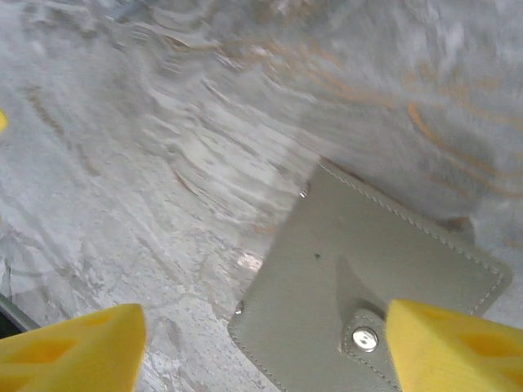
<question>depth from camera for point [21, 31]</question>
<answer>271 millimeters</answer>
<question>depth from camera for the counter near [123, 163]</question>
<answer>221 millimeters</answer>
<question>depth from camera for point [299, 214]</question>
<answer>149 millimeters</answer>
